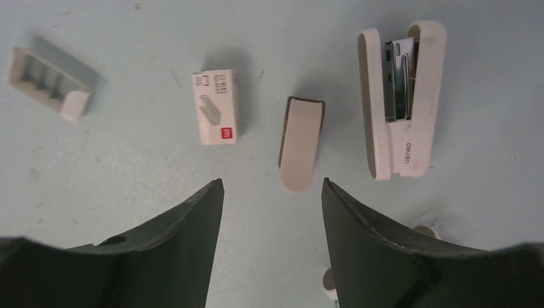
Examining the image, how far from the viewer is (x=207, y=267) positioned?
0.380ft

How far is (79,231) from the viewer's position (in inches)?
10.84

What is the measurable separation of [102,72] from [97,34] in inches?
1.11

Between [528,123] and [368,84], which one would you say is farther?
[528,123]

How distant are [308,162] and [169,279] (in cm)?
12.4

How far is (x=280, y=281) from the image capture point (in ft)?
0.884

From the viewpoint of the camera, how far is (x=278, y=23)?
7.73 inches

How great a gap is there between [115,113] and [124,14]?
7.8 centimetres

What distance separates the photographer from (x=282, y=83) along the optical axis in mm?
209

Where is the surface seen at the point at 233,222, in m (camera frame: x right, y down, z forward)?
(-0.037, 0.063, 0.254)

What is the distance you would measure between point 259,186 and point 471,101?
0.572ft

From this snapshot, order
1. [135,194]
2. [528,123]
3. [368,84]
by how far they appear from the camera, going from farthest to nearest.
[135,194], [528,123], [368,84]

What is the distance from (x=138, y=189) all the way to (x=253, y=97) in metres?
0.138

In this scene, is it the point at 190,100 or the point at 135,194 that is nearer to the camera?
the point at 190,100

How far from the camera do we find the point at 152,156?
0.789 feet

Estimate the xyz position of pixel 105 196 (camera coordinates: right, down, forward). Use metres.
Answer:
(-0.159, 0.040, 0.259)

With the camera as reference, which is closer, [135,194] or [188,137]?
[188,137]

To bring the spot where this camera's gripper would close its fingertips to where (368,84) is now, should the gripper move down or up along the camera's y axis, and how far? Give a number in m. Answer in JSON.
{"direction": "up", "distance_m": 0.062}

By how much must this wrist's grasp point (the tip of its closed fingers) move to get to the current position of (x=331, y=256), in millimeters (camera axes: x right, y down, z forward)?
(28, 29, -25)

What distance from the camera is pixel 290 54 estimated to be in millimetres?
202

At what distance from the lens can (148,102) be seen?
0.225 meters

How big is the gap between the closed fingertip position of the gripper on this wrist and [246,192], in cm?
9.7

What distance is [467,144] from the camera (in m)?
0.209

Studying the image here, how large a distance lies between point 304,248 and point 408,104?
152 mm

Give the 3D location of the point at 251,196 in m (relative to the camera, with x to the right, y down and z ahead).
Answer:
(-0.020, 0.037, 0.243)

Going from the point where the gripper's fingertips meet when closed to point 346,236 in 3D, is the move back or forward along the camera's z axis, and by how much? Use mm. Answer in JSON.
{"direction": "back", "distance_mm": 49}

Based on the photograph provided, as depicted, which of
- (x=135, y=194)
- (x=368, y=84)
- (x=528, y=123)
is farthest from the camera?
(x=135, y=194)
